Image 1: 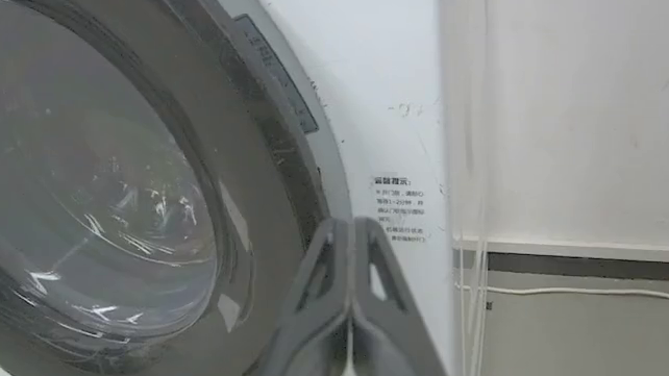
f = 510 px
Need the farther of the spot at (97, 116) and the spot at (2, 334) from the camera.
the spot at (2, 334)
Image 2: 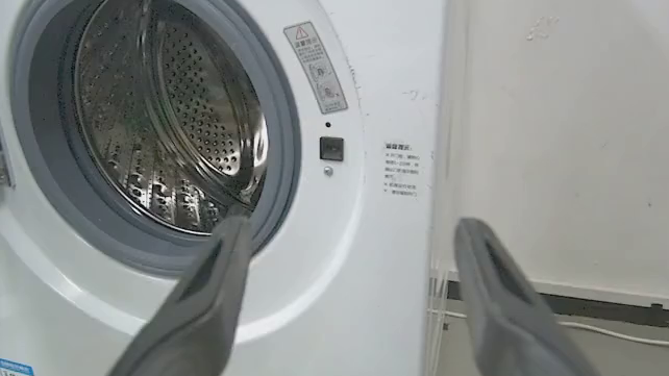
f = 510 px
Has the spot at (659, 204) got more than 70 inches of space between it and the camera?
no
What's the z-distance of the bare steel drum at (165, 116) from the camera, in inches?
33.1 inches
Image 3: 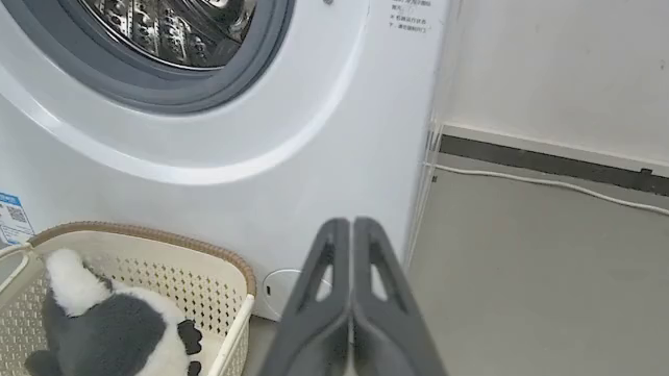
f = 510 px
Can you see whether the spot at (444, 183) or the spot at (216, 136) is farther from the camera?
the spot at (444, 183)
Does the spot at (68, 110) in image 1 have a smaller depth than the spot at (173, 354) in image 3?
yes
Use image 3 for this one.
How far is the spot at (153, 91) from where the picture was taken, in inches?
21.5 inches
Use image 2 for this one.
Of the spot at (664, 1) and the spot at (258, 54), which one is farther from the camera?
the spot at (664, 1)
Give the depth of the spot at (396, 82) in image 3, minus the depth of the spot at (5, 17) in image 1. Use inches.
3.0 inches
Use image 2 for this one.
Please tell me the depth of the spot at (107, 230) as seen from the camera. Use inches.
23.8 inches
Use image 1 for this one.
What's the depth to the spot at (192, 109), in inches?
11.2 inches
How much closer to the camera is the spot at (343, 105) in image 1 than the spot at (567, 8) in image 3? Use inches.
22.3 inches
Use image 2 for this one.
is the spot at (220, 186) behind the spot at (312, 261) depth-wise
yes
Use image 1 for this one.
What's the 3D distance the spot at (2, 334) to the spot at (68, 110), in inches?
9.4 inches
